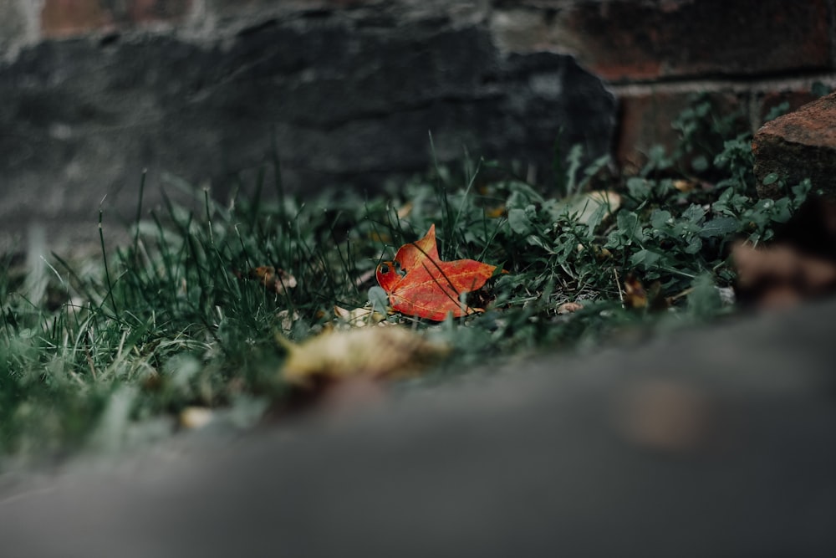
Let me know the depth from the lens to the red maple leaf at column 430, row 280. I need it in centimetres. The red maple leaf at column 430, row 280 sits about 65.6 cm away.
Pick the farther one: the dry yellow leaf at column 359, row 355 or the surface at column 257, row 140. The surface at column 257, row 140 is further away.
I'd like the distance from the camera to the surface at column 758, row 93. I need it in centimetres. The surface at column 758, row 93 sits about 80.0 cm away.
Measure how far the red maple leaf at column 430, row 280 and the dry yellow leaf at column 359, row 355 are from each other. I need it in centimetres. Just about 15.0 cm.
